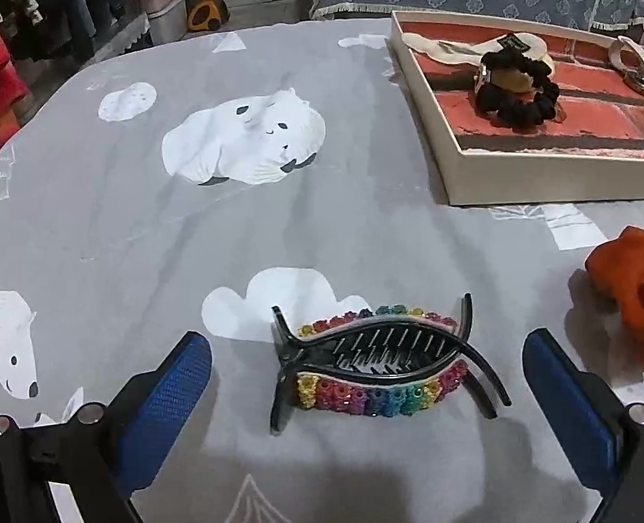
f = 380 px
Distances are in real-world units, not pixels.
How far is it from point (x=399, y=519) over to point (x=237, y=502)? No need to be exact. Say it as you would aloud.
fifty-four millimetres
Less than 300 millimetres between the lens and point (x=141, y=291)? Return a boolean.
true
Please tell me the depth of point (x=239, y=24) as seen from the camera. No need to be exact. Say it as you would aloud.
two thousand four hundred eighty-nine millimetres
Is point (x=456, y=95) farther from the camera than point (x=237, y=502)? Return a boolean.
true
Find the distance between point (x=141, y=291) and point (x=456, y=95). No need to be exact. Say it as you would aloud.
two hundred forty-five millimetres
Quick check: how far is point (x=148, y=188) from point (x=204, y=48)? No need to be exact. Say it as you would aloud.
two hundred twenty-three millimetres
